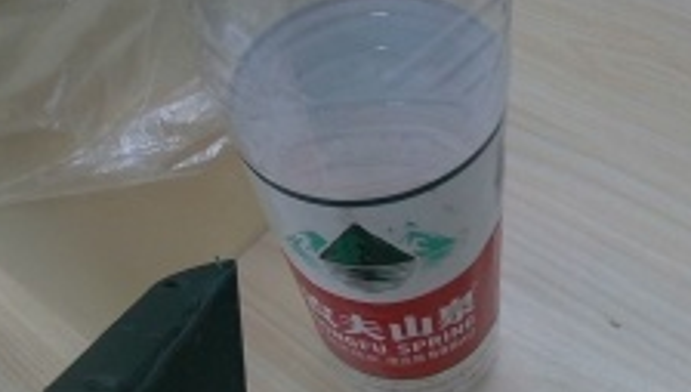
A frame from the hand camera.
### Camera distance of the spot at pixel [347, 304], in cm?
I'd estimate 16.6 centimetres.

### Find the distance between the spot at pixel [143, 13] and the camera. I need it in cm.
I'd estimate 18.9 centimetres.

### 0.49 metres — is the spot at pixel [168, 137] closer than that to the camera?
Yes

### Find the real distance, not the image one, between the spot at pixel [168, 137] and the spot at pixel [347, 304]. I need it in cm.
It's about 7.4 centimetres.

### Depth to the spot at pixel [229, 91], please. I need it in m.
The camera is 0.128 metres from the spot at pixel [229, 91].

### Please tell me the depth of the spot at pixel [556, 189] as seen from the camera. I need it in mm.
280 millimetres.

